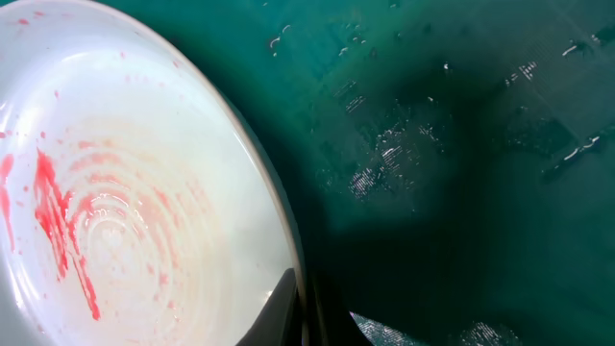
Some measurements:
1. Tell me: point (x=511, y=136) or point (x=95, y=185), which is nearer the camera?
point (x=511, y=136)
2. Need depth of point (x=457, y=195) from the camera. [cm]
8
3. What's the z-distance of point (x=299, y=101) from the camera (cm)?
9
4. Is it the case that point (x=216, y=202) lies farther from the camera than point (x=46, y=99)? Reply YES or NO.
NO.
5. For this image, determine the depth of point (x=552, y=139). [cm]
7
